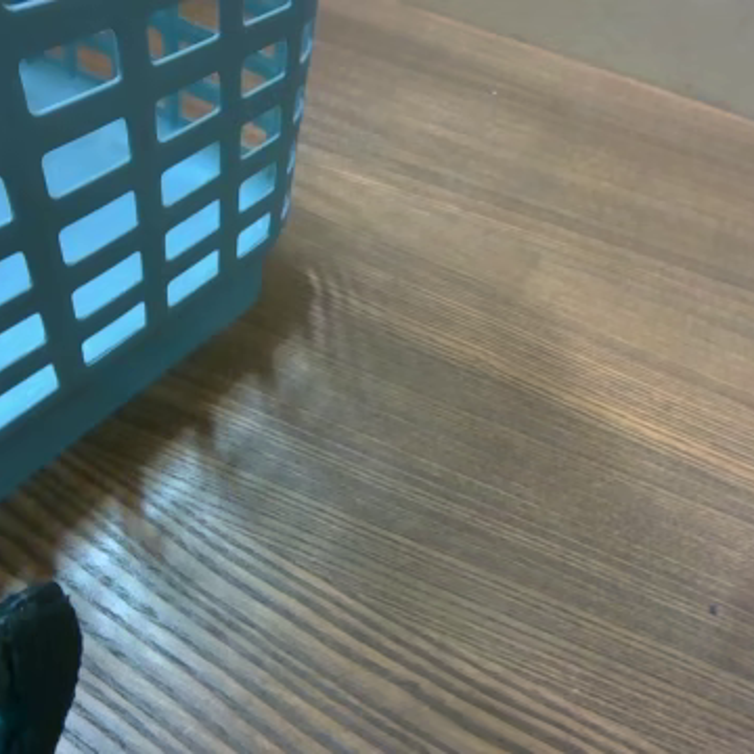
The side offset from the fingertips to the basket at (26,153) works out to 0.09 m to the left.
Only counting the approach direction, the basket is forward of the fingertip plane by 0.09 m.
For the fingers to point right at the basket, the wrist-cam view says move up.
